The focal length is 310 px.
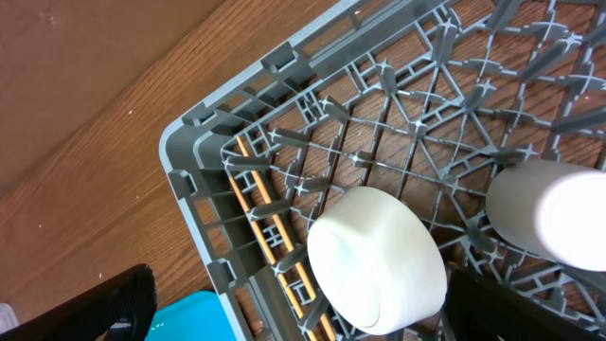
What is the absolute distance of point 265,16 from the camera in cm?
37.5

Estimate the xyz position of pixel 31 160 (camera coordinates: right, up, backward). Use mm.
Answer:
(-451, 14, -511)

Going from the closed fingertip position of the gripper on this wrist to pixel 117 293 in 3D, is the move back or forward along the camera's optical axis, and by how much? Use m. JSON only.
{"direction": "back", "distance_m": 0.018}

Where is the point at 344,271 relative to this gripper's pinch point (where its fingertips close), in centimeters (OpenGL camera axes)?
(3.3, -4.3, -13.7)

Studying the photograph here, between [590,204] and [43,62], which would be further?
[43,62]

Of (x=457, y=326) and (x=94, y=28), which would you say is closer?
(x=457, y=326)

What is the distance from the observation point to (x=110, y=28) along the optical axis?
1.161 feet

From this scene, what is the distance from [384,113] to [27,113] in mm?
465

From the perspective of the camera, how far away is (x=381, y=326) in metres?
0.218

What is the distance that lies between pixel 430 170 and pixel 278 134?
0.498 ft

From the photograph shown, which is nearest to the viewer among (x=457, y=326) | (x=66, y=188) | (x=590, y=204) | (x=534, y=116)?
(x=457, y=326)

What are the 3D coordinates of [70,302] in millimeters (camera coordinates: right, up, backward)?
(-52, -30, -69)

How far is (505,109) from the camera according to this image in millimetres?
270

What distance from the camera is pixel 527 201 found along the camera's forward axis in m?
0.195

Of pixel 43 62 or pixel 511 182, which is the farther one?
pixel 43 62

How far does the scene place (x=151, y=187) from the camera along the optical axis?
435mm

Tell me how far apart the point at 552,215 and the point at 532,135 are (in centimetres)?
12.6

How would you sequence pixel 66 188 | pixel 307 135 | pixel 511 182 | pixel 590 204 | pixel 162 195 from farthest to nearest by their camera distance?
pixel 66 188 > pixel 162 195 > pixel 307 135 > pixel 511 182 > pixel 590 204

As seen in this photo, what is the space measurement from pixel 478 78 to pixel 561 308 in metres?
0.208

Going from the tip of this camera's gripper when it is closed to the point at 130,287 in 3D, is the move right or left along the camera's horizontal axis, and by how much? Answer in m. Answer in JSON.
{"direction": "left", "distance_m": 0.045}

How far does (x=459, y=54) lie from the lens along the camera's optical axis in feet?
0.970

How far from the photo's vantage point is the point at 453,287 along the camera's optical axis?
0.304 ft

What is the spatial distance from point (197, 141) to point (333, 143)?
14.7 cm

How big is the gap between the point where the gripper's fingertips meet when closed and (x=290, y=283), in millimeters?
261

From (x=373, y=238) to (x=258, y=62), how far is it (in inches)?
6.74

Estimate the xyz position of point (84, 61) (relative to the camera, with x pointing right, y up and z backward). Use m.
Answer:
(-0.267, 0.134, -0.376)

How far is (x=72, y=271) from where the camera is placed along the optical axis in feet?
1.609
